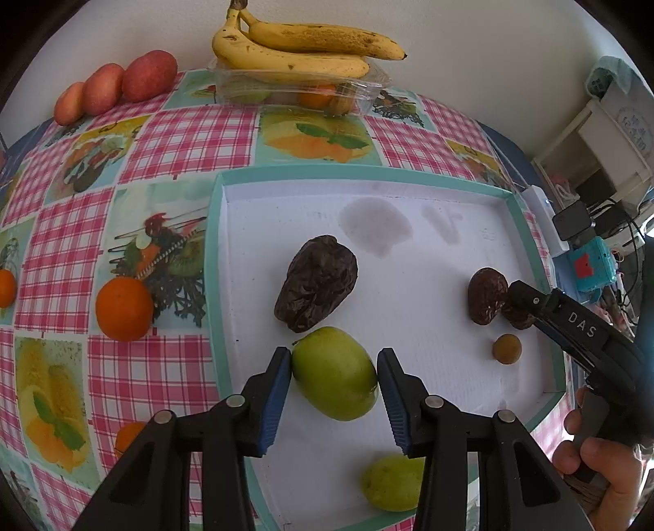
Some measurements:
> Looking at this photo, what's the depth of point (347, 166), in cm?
15
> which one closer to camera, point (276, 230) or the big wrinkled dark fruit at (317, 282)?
big wrinkled dark fruit at (317, 282)
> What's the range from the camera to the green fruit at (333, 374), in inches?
4
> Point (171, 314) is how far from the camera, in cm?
13
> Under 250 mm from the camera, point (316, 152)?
Yes
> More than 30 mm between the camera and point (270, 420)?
Yes
